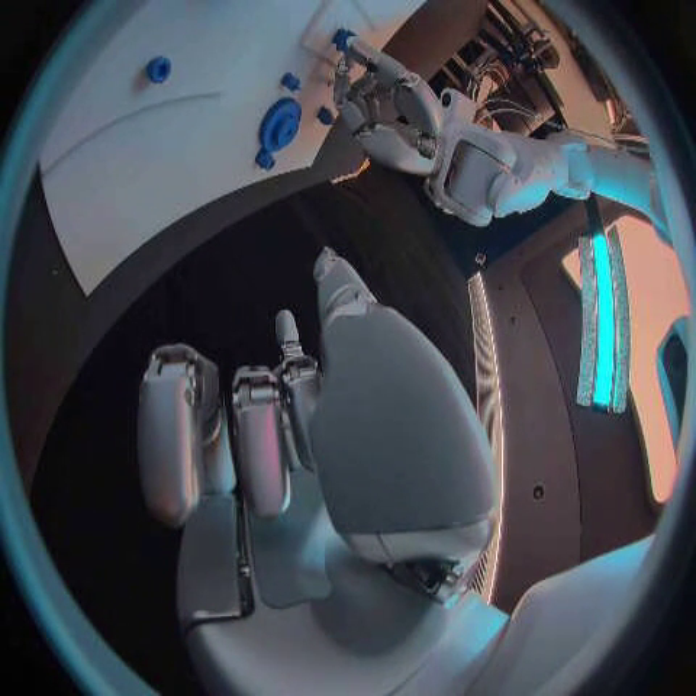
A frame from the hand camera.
Input: Relative to the camera, is pixel (282, 134) nearer than pixel (221, 150)? Return JSON.
Output: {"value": false}
Input: Pixel (309, 137) — depth? [inches] Return JSON.
Output: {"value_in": 9.7}
Input: how far is it pixel (309, 137) to pixel (282, 134)
[inches] Return JSON.
Output: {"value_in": 4.1}
